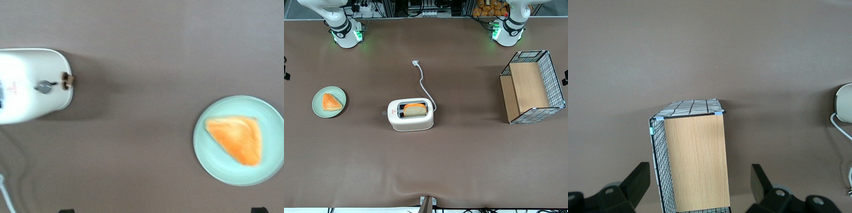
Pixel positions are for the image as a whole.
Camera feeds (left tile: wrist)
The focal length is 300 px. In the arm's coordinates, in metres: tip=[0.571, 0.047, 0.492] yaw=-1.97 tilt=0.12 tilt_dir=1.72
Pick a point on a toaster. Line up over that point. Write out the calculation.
Toaster: pixel (28, 99)
Where the gripper would land: (205, 84)
Offset right in the image ~ -0.300 m
Offset up in the image ~ -0.004 m
Image right, in the arm's axes = (cos(yaw), sin(yaw)) = (cos(-1.97), sin(-1.97)) = (-0.389, -0.921)
Image up, in the arm's axes = (-sin(yaw), cos(yaw)) = (0.921, -0.389)
Move = offset right * image right + offset up * image up = -0.300 * (-0.389, -0.921) + (-0.004) * (0.921, -0.389) = (0.113, 0.278) m
New position = tip + move = (0.571, 0.047) + (0.113, 0.278) = (0.684, 0.325) m
Distance to move = sqrt(0.113**2 + 0.278**2) = 0.300 m
Lined up to begin with (within 0.02 m)? 0.300 >= 0.02, so no
